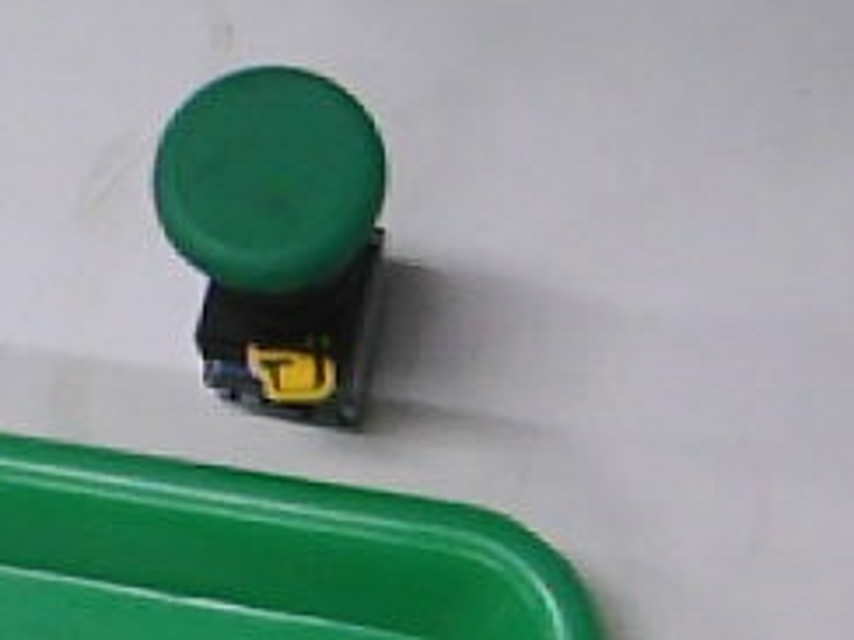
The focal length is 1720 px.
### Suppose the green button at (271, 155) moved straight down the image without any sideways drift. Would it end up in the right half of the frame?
No

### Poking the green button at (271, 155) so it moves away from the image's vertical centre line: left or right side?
Right

